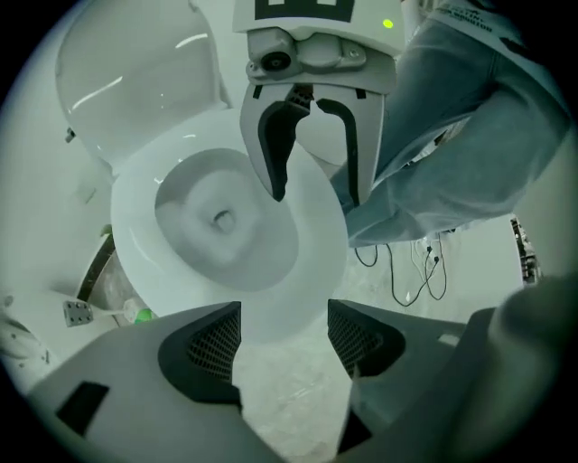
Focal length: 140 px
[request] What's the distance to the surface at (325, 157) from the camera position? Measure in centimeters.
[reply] 76.9
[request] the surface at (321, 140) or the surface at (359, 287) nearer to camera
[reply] surface at (359, 287)
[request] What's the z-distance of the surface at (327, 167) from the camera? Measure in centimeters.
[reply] 76.4
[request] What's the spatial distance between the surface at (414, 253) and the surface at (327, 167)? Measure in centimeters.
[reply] 74.1
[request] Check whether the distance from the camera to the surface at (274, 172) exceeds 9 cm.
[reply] Yes.
